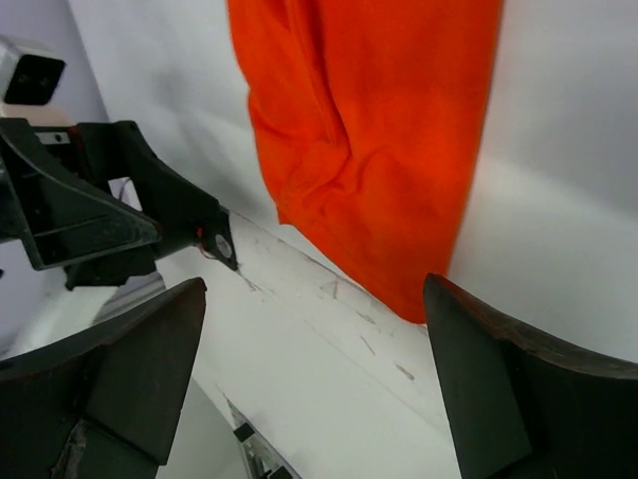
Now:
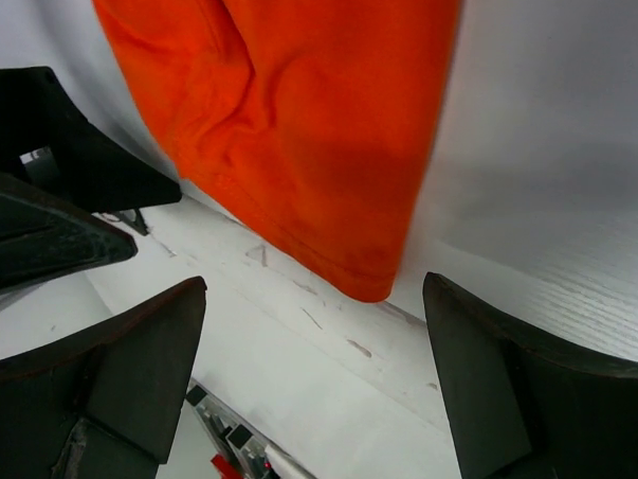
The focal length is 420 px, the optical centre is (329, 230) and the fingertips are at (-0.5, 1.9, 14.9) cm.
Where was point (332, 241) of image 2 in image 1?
[391, 271]
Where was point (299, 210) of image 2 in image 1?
[371, 249]
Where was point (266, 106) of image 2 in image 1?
[356, 178]
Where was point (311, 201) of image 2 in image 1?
[380, 242]
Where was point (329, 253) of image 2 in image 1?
[388, 280]
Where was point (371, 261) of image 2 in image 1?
[419, 286]
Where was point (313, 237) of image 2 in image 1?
[378, 269]
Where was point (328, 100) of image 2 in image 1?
[398, 177]
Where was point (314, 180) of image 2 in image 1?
[384, 228]
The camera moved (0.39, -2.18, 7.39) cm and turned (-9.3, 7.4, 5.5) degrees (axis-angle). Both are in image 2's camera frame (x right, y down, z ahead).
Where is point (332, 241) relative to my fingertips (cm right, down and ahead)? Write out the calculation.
In image 1: (391, 271)
Lens distortion: small
With the camera's turn undone = (391, 271) rotated by (9.3, -7.4, -5.5) degrees = (337, 199)
Disparity in y = 199 − 241 = -42 px
Pixels from centre = 199 − 230 = -31 px
Depth = (focal length × move down − pixels from centre × move ahead) / disparity = (420 × (-2.18) − (-31) × 7.39) / (-42) = (-915.6 − (-229.09)) / (-42) = -686.51 / (-42) = 16.3 cm
Right of the camera = (x − centre x) × depth / focal length = (332 − 329) × 16.3 / 420 = 0.1 cm
Down from the camera = (y − centre y) × depth / focal length = (241 − 230) × 16.3 / 420 = 0.4 cm
From the fingertips = (right, down, depth) − fingertips = (0.1, 0.4, 16.3) − (-0.5, 1.9, 14.9) = (0.6, -1.5, 1.4) cm
Between the fingers? no
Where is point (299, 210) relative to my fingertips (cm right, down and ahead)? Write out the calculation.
In image 1: (371, 249)
Lens distortion: small
With the camera's turn undone = (371, 249) rotated by (9.3, -7.4, -5.5) degrees = (315, 179)
Disparity in y = 179 − 210 = -31 px
Pixels from centre = 179 − 230 = -51 px
Depth = (focal length × move down − pixels from centre × move ahead) / disparity = (420 × (-2.18) − (-51) × 7.39) / (-31) = (-915.6 − (-376.89)) / (-31) = -538.71 / (-31) = 17.4 cm
Right of the camera = (x − centre x) × depth / focal length = (299 − 329) × 17.4 / 420 = -1.2 cm
Down from the camera = (y − centre y) × depth / focal length = (210 − 230) × 17.4 / 420 = -0.8 cm
From the fingertips = (right, down, depth) − fingertips = (-1.2, -0.8, 17.4) − (-0.5, 1.9, 14.9) = (-0.7, -2.7, 2.5) cm
Between the fingers? no
